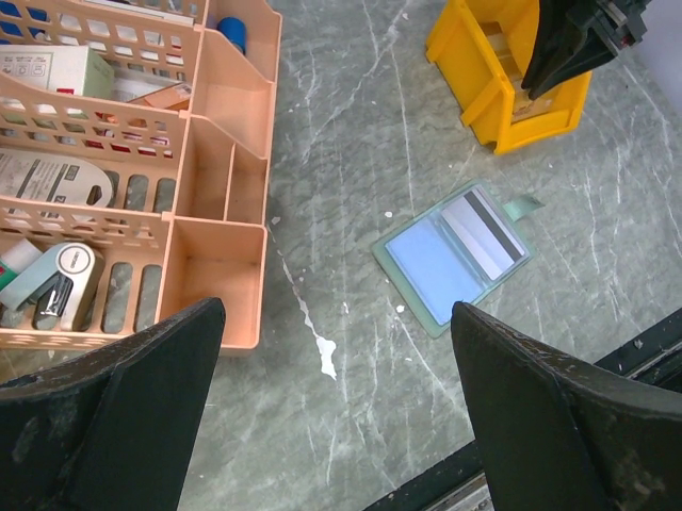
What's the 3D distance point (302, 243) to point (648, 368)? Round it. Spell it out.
sixteen inches
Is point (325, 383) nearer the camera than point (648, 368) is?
yes
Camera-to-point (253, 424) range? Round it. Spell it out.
thirteen inches
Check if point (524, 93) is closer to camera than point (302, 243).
no
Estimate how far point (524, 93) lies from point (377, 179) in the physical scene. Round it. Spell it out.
nine inches
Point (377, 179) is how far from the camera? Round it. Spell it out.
seventeen inches
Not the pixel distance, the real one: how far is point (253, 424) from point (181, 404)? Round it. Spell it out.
nine inches
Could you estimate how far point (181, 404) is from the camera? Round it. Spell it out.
five inches
